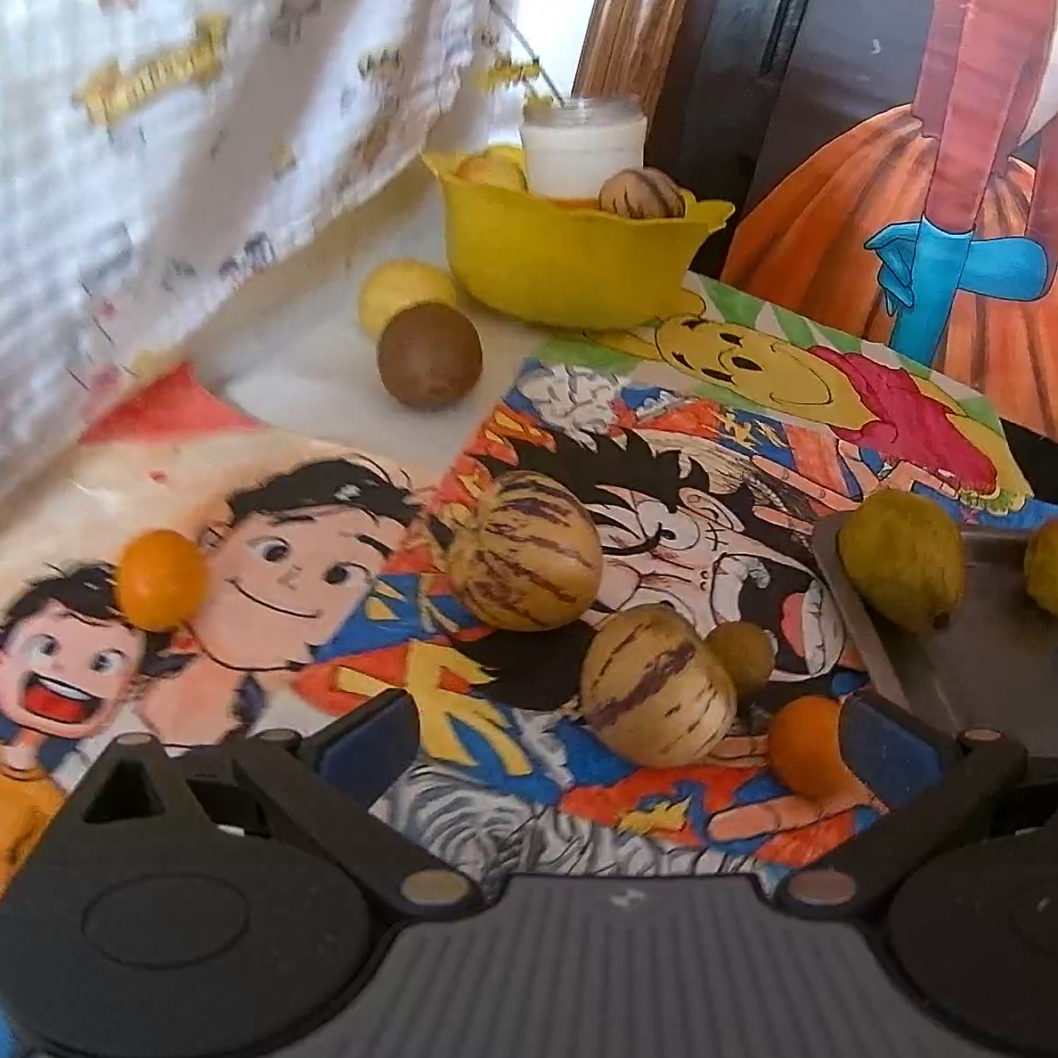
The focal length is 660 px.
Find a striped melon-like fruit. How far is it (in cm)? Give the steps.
Pixel: (657, 686)
Edge pixels: (591, 641), (722, 741)
Size in the image = √((722 - 591)² + (741 - 641)²) = 165 px
Physical size ≈ 4.8 cm
Depth = focal length · physical size / size in the image = 660 · 4.8 / 165 = 19.2 cm
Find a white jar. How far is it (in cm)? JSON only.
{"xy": [581, 144], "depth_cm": 35.5}
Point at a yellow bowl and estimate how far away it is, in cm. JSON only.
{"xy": [571, 251], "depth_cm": 36.8}
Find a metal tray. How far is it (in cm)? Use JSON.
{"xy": [980, 675], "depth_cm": 26.7}
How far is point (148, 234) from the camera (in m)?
0.171
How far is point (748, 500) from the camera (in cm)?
33.5
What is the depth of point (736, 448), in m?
0.360
